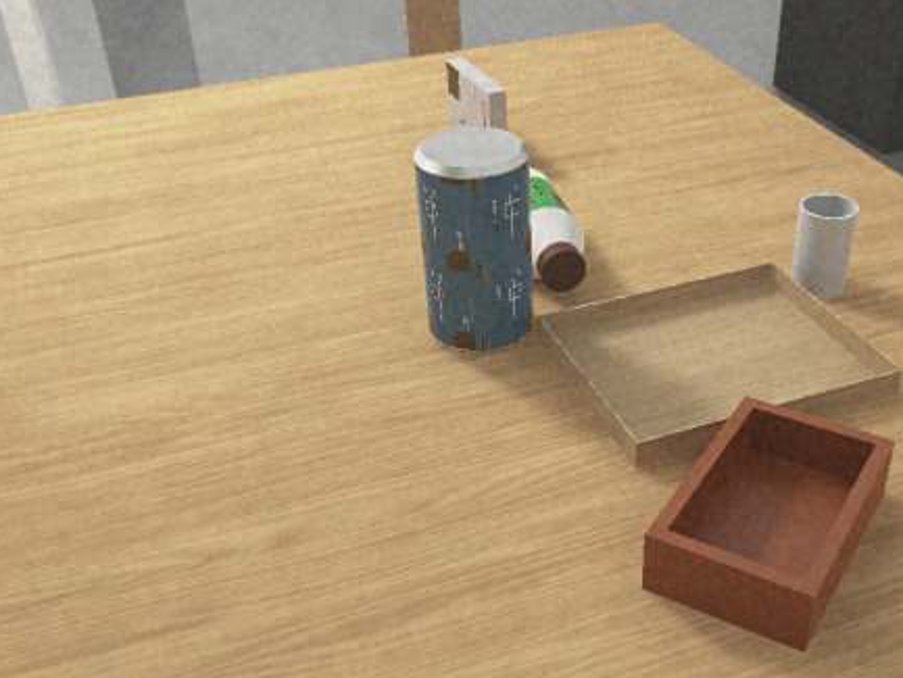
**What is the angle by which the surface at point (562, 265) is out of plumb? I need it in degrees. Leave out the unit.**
1

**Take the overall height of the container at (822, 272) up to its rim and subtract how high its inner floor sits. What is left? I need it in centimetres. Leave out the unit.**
6

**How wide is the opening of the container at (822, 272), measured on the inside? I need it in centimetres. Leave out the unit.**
3

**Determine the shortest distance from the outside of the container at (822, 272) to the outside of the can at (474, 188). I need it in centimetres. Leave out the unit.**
18

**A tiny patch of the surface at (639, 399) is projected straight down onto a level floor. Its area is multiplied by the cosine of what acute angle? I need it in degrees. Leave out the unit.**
0

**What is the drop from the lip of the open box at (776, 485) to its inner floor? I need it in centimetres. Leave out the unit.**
3

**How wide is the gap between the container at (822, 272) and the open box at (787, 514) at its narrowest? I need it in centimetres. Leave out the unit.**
17

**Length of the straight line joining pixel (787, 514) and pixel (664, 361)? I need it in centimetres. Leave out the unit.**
15

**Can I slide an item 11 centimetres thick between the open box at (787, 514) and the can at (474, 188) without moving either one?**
Yes

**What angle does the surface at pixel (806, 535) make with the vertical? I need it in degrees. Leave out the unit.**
90

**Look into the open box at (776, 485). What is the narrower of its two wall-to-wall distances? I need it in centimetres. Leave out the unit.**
6

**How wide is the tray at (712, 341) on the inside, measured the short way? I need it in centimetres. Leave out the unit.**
13

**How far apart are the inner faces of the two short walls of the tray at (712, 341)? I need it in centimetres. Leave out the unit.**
16

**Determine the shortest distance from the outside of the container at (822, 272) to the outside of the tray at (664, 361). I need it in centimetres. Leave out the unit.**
1

